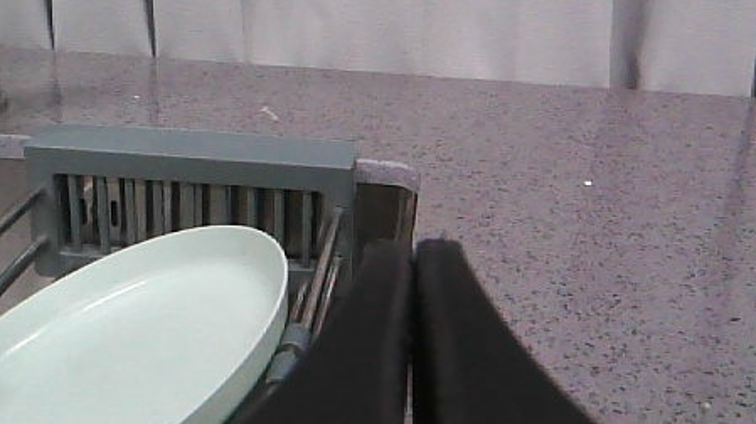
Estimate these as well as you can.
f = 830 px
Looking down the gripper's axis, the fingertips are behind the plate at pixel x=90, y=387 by 20 centimetres.
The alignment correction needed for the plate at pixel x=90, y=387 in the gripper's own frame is 15 centimetres left and 19 centimetres down.
